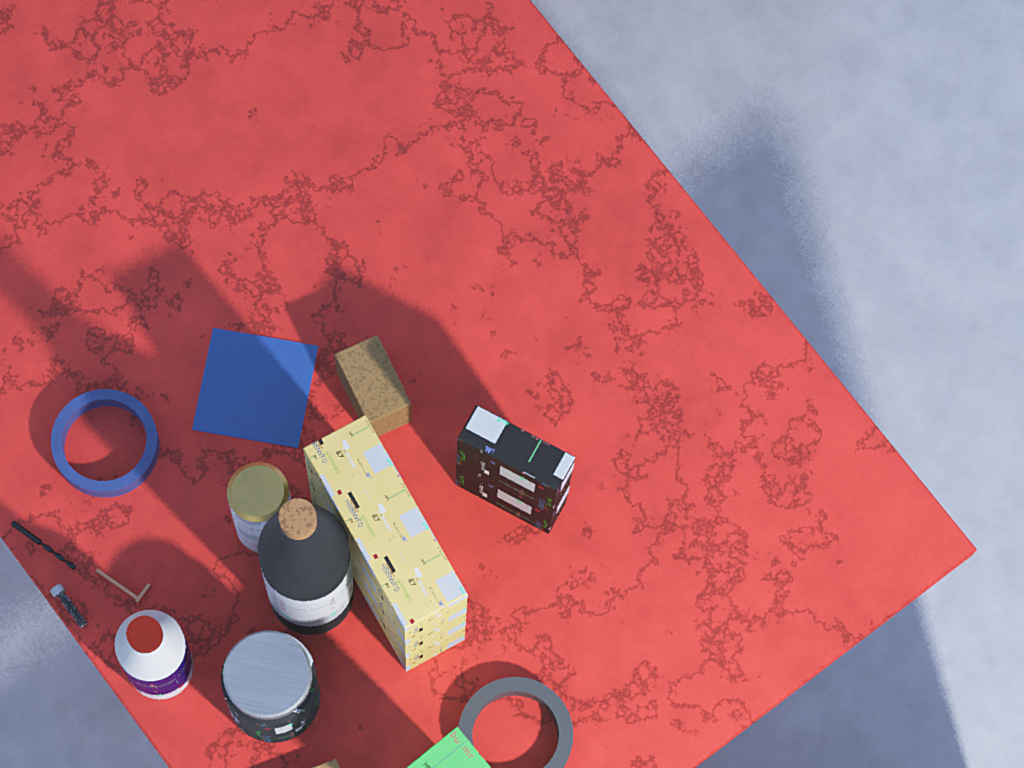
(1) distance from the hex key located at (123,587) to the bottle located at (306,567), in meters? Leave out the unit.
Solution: 0.28
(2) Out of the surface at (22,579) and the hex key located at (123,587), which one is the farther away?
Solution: surface at (22,579)
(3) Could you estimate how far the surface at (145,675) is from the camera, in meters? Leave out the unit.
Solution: 2.48
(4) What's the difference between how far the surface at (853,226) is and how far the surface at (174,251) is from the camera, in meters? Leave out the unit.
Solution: 0.88
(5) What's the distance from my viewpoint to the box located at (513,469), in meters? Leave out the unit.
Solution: 2.49
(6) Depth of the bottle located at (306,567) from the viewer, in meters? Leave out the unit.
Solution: 2.41
